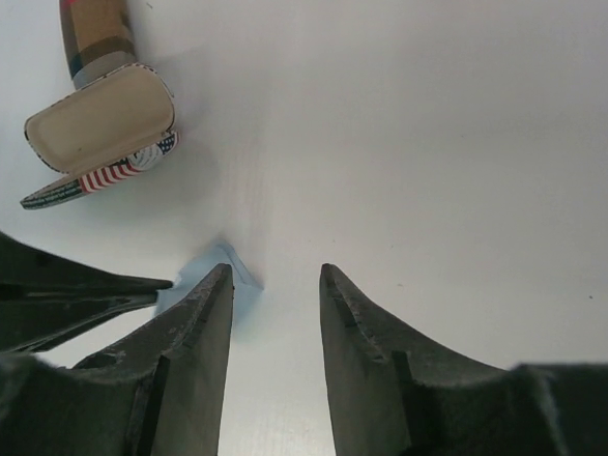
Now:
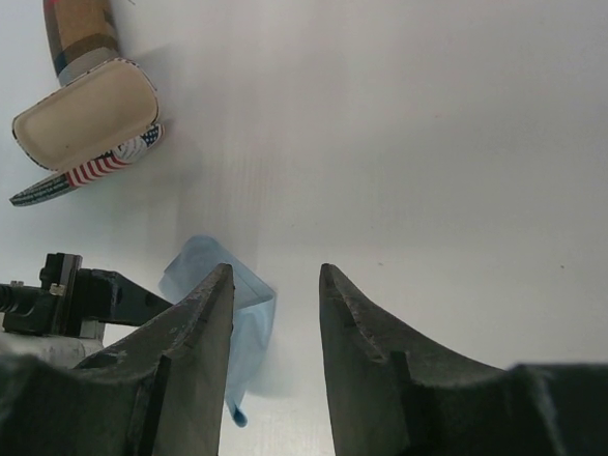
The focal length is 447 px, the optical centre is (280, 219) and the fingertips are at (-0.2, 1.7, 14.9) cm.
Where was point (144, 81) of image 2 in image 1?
[161, 87]
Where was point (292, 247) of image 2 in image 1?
[299, 253]
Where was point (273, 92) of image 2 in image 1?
[292, 102]
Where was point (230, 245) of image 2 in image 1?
[240, 251]
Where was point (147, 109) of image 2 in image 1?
[163, 115]
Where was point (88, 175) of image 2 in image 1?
[101, 181]
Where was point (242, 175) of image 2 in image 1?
[254, 183]
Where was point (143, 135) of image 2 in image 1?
[159, 143]
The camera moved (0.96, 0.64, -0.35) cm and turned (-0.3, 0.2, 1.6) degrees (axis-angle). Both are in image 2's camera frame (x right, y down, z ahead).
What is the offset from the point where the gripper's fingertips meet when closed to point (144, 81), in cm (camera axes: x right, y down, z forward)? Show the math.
Same point in image 1: (161, 87)
Lens distortion: small
With the camera's turn undone = (161, 87) rotated by (0.3, -0.2, -1.6) degrees = (155, 88)
Disparity in x = 155 - 144 = 11 px
Pixels from centre = 155 - 280 = -125 px
Depth = (focal length · move right - pixels from centre · move ahead) / disparity = (447 · 0.96 - (-125) · (-0.35)) / 11 = (429.12 - 43.75) / 11 = 385.37 / 11 = 35.0 cm
Right of the camera = (x - centre x) · depth / focal length = (144 - 280) · 35.0 / 447 = -10.6 cm
Down from the camera = (y - centre y) · depth / focal length = (81 - 219) · 35.0 / 447 = -10.8 cm
Offset = (right, down, depth) - fingertips = (-10.6, -10.8, 35.0) - (-0.2, 1.7, 14.9) = (-10.4, -12.5, 20.1) cm
Between the fingers? no
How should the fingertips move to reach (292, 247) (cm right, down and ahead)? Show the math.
Same point in image 1: (299, 253)
Lens distortion: too large to triangulate
Depth by eye ≈ 29.9 cm
Right of the camera = (x - centre x) · depth / focal length = (292 - 280) · 29.9 / 447 = 0.8 cm
Down from the camera = (y - centre y) · depth / focal length = (247 - 219) · 29.9 / 447 = 1.9 cm
Offset = (right, down, depth) - fingertips = (0.8, 1.9, 29.9) - (-0.2, 1.7, 14.9) = (1.0, 0.2, 15.0) cm
Between the fingers? no
